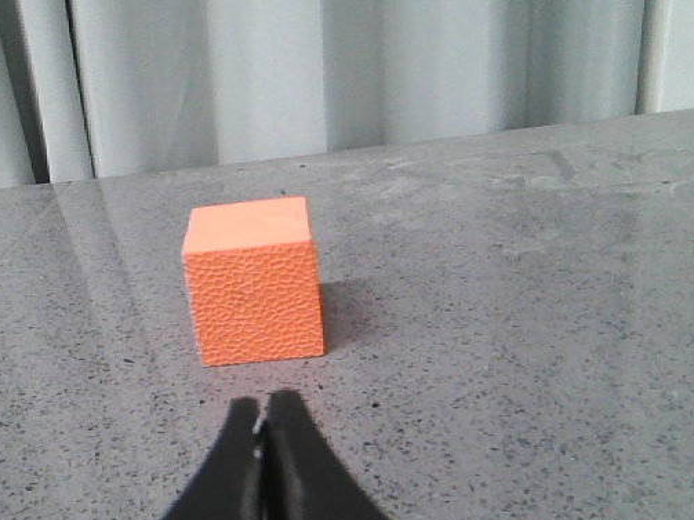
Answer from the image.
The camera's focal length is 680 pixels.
1. If the gripper moves 4 inches in the direction it points, is it still short of the orange cube at pixel (253, 297), or not?
a) No b) Yes
b)
